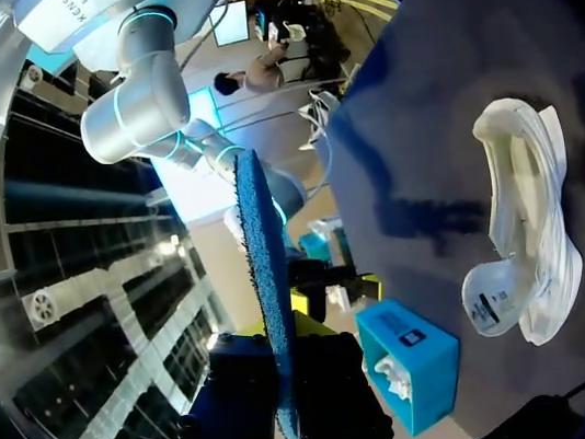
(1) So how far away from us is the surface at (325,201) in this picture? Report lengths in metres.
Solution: approx. 2.32 m
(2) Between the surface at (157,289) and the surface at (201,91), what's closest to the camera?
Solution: the surface at (201,91)
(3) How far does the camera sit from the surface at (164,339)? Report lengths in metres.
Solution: approx. 4.35 m
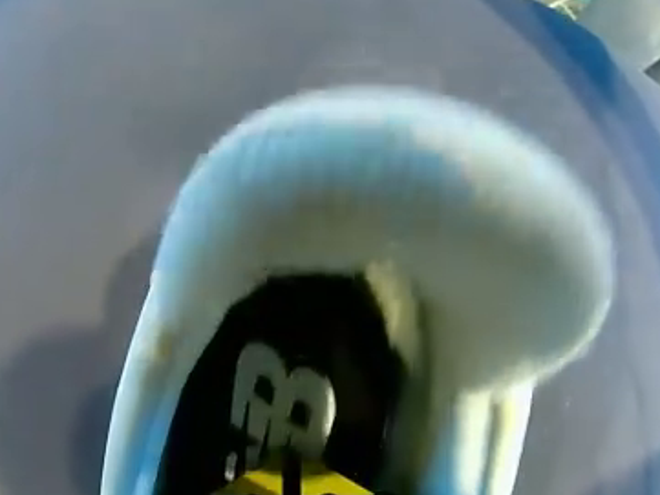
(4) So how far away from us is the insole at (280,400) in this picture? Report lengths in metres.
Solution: approx. 0.09 m
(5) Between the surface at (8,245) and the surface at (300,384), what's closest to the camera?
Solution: the surface at (300,384)
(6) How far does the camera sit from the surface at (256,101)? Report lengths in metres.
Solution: approx. 0.16 m
